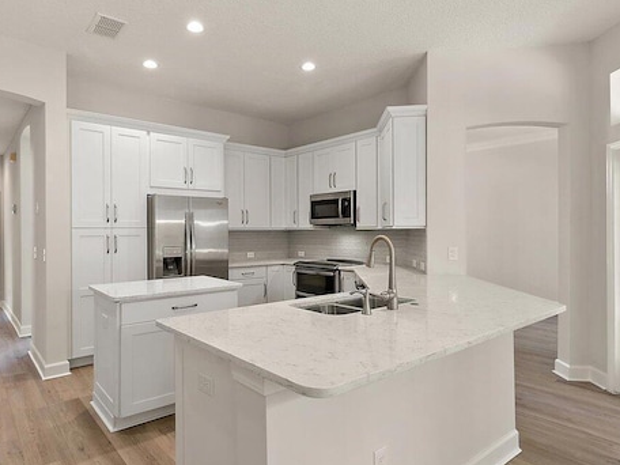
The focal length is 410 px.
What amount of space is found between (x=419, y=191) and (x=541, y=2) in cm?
164

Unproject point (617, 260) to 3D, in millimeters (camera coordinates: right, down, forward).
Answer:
(2480, 230, 3573)

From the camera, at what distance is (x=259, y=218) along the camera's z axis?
18.3ft

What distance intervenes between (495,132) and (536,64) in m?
2.93

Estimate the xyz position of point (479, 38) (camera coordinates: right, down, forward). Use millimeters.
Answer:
(1431, -1657, 3688)

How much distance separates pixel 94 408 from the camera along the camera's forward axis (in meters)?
2.89

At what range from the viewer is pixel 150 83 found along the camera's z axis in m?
4.46

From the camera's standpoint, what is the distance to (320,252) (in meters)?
5.89

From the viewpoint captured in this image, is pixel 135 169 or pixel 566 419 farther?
pixel 135 169

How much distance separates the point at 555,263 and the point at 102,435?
6397mm

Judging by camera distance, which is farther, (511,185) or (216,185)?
(511,185)

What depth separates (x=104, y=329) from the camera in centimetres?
276

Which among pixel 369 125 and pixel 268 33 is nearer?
pixel 268 33

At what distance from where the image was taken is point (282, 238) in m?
6.29

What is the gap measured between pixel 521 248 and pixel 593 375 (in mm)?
3276

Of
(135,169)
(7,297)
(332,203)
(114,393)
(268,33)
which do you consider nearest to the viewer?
(114,393)

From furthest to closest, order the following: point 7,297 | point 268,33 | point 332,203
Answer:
1. point 7,297
2. point 332,203
3. point 268,33

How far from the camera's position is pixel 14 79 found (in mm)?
3303

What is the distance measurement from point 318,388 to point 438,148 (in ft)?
10.8

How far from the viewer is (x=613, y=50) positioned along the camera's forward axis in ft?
11.6

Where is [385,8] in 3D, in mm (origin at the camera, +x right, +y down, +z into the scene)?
(549, -1666, 3149)

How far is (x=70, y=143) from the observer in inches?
148

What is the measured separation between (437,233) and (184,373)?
282 centimetres
